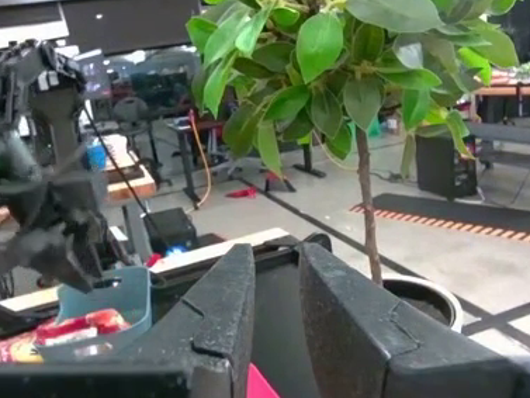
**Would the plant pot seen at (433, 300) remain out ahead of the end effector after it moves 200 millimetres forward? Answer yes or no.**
yes

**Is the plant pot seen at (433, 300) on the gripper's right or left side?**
right

